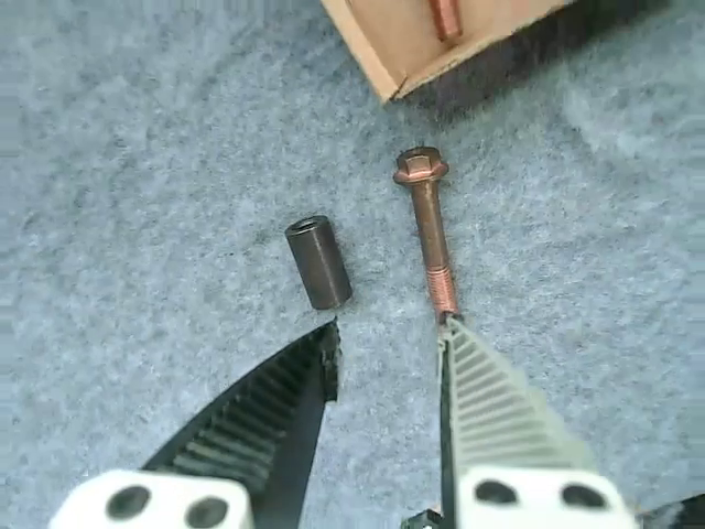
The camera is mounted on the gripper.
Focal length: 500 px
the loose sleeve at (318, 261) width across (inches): 0.7
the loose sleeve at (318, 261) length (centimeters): 3.7
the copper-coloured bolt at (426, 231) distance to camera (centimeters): 18.6
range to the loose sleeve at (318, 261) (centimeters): 18.8
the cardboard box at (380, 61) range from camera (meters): 0.141
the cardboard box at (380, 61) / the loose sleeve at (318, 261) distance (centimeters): 7.6
